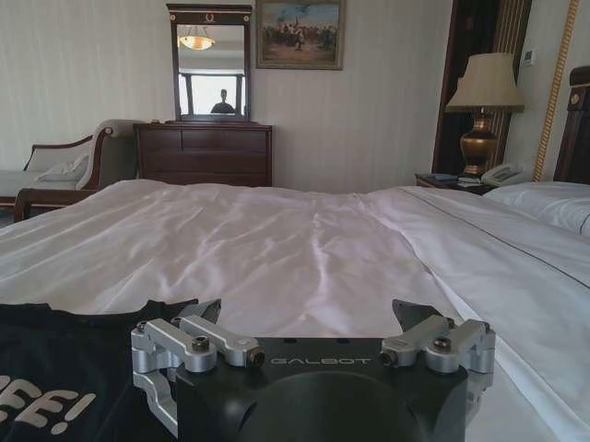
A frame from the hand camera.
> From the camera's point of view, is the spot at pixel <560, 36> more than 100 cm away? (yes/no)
Yes.
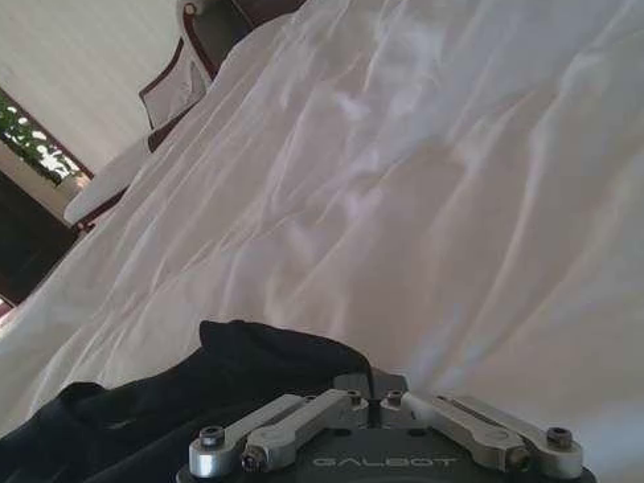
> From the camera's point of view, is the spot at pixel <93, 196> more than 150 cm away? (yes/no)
Yes.
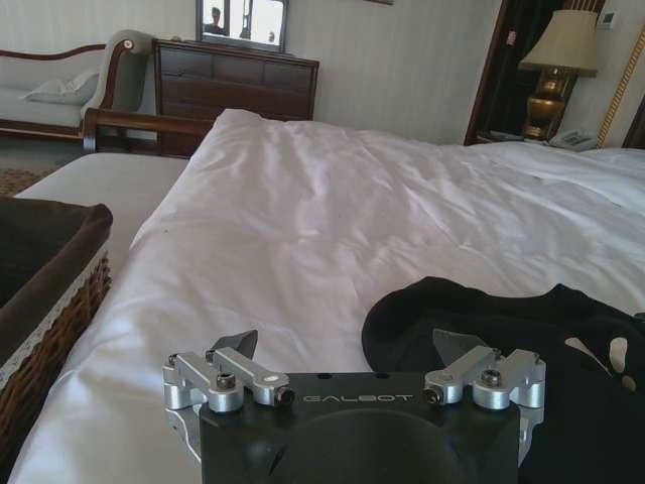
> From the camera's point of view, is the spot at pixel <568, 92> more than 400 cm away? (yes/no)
No.
